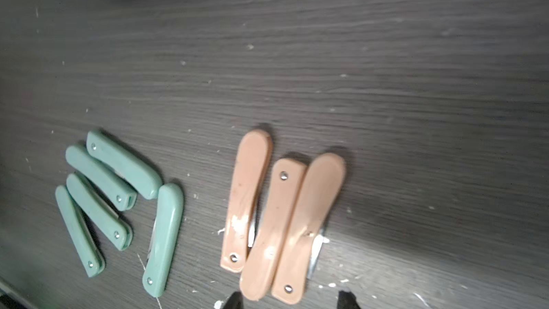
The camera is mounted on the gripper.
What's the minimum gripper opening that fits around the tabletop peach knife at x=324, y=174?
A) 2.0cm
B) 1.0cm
A
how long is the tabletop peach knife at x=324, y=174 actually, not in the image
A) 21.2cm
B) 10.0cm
B
